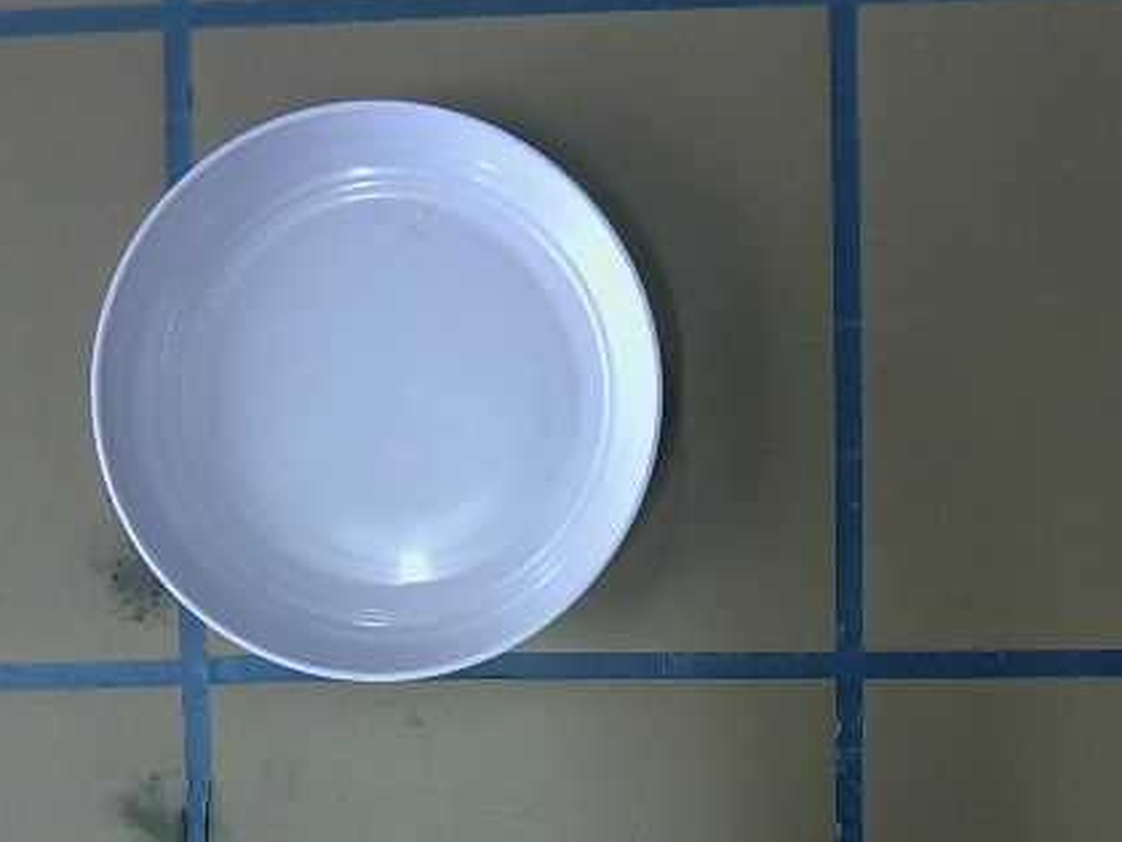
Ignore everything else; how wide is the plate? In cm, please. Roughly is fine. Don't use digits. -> twenty centimetres
